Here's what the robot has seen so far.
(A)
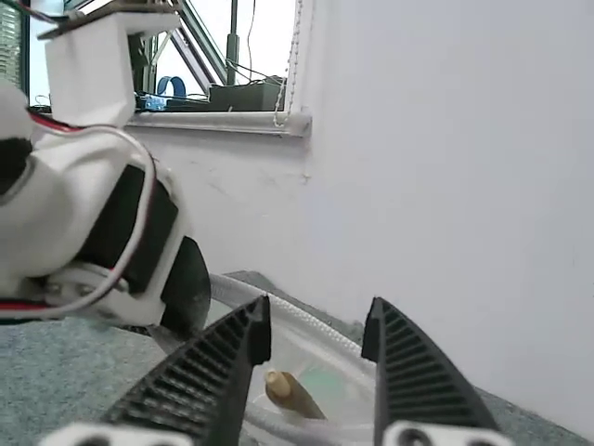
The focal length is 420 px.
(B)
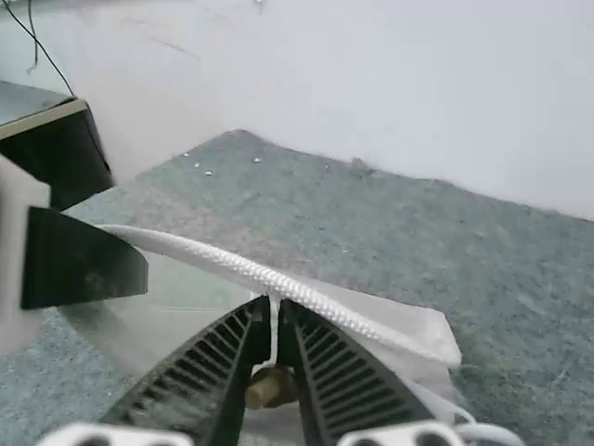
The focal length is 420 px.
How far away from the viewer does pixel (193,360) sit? 98 mm
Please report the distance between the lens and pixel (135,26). 678 mm
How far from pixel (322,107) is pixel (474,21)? 192 mm
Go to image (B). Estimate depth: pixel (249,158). 512 mm
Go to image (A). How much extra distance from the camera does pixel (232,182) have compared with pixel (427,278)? 268 mm
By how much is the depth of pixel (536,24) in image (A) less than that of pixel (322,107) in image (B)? 111 mm
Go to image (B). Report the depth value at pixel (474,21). 327 mm
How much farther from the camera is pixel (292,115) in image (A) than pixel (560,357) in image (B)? 328 mm
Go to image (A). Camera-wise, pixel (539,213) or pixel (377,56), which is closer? Pixel (539,213)
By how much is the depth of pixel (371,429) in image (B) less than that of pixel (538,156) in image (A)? 291 mm
